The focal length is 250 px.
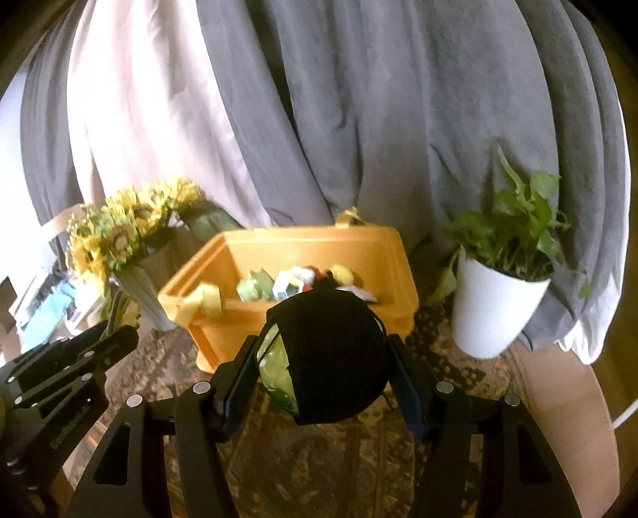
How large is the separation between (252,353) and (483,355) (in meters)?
0.356

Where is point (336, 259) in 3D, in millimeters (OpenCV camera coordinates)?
(23, -22, 392)

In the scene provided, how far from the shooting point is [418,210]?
14.17 inches

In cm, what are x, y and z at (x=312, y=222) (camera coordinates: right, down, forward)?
(-1.6, -8.8, 41.8)

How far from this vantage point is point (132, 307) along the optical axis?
125 mm

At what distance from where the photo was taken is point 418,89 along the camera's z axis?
0.254m

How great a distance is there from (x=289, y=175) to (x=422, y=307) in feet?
1.045

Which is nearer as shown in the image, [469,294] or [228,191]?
[469,294]

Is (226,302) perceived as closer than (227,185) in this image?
Yes

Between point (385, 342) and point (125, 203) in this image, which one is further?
point (125, 203)

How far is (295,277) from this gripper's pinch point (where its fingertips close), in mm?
207

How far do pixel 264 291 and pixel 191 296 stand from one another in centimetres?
15.3

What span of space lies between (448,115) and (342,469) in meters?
0.503

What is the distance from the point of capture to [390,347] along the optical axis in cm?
9.9

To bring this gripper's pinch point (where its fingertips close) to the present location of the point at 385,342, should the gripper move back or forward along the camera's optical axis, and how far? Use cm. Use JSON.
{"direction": "back", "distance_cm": 3.2}

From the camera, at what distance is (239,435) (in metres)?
0.234

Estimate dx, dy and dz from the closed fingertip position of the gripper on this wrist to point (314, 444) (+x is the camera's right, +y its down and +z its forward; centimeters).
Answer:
(-0.9, 15.4, 9.8)

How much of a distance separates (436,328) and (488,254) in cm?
16.9

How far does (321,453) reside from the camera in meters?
0.217

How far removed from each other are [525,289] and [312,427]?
0.298 metres

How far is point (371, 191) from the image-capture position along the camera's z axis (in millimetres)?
350

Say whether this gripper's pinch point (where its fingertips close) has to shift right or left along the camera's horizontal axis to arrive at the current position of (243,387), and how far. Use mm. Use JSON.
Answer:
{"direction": "left", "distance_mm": 30}

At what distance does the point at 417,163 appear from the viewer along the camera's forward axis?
31.2cm

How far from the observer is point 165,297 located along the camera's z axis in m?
0.243

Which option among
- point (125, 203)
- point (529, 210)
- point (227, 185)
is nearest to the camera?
point (529, 210)

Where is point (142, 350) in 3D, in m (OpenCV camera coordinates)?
(-0.328, 0.140, 0.347)

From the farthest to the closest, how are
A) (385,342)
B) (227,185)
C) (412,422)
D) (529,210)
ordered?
(227,185)
(529,210)
(385,342)
(412,422)
